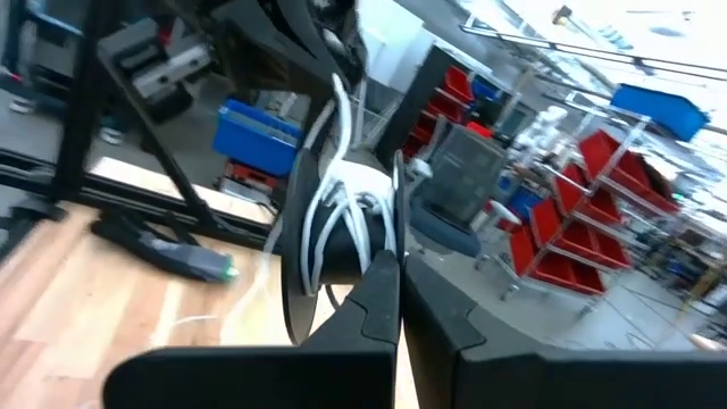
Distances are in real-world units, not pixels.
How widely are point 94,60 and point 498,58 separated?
5.671 metres

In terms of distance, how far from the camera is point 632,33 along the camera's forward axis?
4206mm

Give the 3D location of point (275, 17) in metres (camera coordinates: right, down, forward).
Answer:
(-0.055, -0.116, 0.225)

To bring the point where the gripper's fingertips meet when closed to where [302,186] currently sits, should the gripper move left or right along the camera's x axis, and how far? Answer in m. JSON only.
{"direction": "left", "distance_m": 0.031}

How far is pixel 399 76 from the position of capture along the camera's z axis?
16.264ft

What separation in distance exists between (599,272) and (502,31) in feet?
11.421

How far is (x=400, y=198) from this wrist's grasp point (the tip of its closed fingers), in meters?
0.022

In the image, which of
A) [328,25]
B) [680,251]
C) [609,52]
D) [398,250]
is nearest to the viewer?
[398,250]

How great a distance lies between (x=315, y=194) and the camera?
0.128m

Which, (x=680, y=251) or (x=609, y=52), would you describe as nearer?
(x=609, y=52)

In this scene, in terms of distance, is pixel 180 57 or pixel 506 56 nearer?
pixel 180 57

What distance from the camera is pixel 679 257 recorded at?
4735 mm

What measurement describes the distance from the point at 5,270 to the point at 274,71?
46.4 cm

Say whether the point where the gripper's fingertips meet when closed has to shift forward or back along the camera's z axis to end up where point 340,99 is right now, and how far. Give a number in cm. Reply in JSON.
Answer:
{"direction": "forward", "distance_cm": 10.2}

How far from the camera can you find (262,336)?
0.545m

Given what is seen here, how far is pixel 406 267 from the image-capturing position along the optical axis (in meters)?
0.095

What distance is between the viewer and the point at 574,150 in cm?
312.7

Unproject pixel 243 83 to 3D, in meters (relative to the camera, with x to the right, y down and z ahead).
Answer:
(-0.079, -0.080, 0.238)

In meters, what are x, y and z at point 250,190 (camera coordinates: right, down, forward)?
(-0.684, -0.097, 2.192)

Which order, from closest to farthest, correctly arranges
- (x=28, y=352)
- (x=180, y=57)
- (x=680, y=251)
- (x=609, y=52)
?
(x=180, y=57)
(x=28, y=352)
(x=609, y=52)
(x=680, y=251)

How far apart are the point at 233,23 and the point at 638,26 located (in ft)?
17.831

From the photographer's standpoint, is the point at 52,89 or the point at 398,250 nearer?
the point at 398,250

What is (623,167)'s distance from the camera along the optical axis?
9.379 ft

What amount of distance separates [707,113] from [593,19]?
2.524 metres

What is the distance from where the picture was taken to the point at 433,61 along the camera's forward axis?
4.477 meters

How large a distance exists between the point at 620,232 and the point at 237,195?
318.4 centimetres

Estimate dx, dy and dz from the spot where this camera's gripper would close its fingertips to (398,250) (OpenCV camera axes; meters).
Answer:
(-0.001, -0.005, 0.000)
